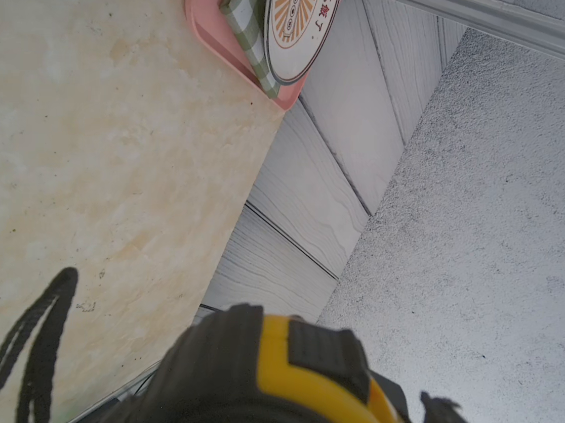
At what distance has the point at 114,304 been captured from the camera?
1.349 feet

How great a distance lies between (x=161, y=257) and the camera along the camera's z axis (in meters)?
0.460

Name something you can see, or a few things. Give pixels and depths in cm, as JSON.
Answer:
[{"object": "tape measure", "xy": [277, 417], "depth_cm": 6.7}]

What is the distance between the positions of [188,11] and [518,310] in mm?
597

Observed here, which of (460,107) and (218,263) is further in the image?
(218,263)

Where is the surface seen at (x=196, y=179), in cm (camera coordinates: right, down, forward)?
(-11.3, -3.9, 44.5)

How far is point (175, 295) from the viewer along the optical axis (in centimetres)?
55.0

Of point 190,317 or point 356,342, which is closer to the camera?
point 356,342

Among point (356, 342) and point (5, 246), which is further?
point (5, 246)

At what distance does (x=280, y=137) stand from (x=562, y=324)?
0.520 metres

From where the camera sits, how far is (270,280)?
25.16 inches

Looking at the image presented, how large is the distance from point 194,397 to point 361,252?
56.7 cm

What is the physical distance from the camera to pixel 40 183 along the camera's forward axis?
25.4cm

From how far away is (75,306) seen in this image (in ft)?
1.150

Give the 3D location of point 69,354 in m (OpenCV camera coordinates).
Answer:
(-0.242, 0.153, 0.378)

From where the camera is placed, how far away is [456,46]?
1.818 ft

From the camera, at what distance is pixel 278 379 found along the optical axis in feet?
0.229

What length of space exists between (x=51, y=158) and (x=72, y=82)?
0.057 m
